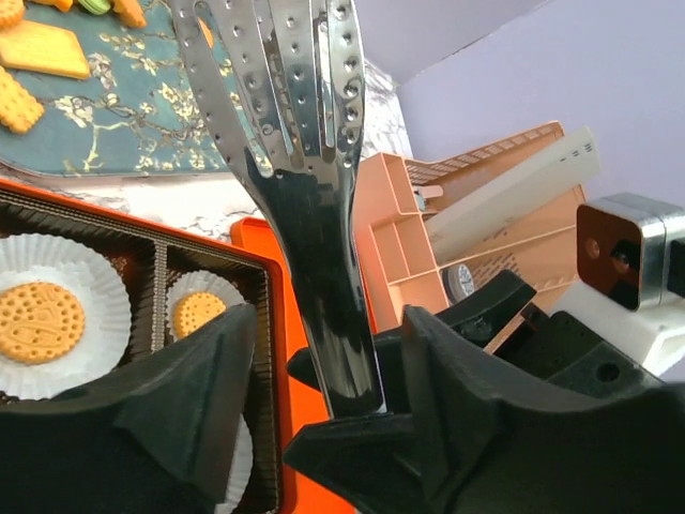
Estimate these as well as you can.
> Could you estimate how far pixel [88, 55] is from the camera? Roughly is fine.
It's 33 cm away.
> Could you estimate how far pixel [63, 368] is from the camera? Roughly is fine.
It's 25 cm away.
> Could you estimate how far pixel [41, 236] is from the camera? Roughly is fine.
It's 25 cm away.
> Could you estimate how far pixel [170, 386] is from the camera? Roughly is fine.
It's 8 cm away.
